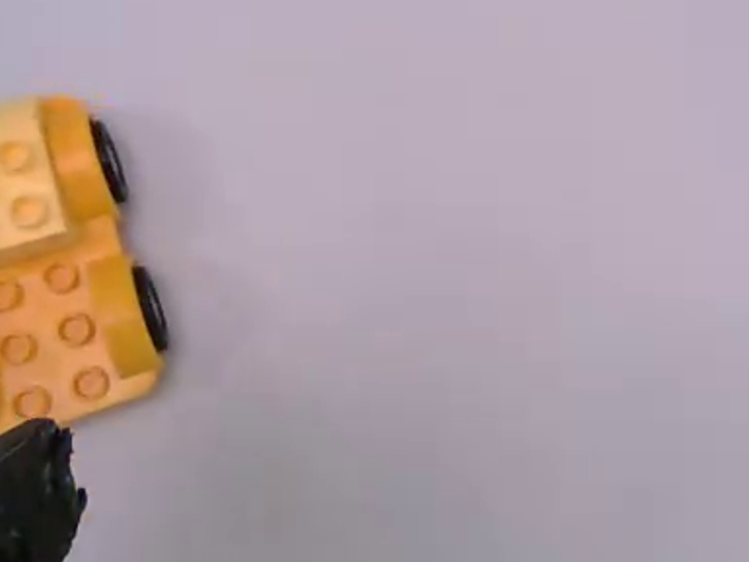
What advance is still needed to bring the fingertips level with the studs near (14, 154)? A rough figure will do. Answer: Roughly 12cm
How far do I shift left or right to line up with the studs near (14, 154)? A rough figure will do. Answer: Left 12cm
